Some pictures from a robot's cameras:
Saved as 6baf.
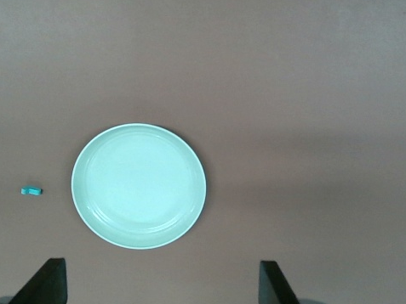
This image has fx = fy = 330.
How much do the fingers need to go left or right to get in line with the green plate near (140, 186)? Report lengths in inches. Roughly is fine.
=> From here, 2 inches left.
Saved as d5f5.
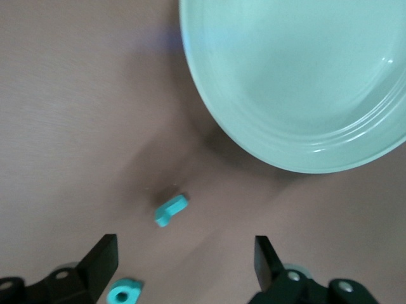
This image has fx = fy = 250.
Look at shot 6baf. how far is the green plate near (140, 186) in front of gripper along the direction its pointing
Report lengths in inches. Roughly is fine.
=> Approximately 13 inches.
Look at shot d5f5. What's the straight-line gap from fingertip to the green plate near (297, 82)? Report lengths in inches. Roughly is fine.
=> Roughly 5 inches.
